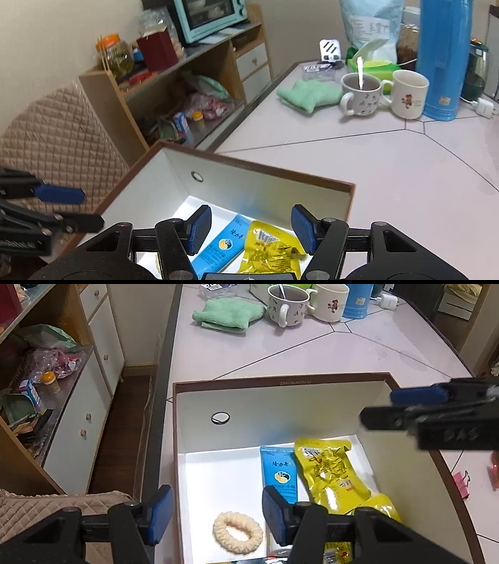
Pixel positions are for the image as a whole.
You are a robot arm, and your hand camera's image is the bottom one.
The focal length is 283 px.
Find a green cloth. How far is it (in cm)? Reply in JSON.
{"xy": [226, 314], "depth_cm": 52.5}
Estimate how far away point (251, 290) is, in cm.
63.3
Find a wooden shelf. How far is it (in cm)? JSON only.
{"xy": [72, 307], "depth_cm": 87.6}
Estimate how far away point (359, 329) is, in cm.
56.2
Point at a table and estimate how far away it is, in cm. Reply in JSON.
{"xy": [356, 349], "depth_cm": 50.8}
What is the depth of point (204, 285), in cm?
61.1
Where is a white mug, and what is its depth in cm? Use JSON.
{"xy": [330, 300], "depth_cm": 51.7}
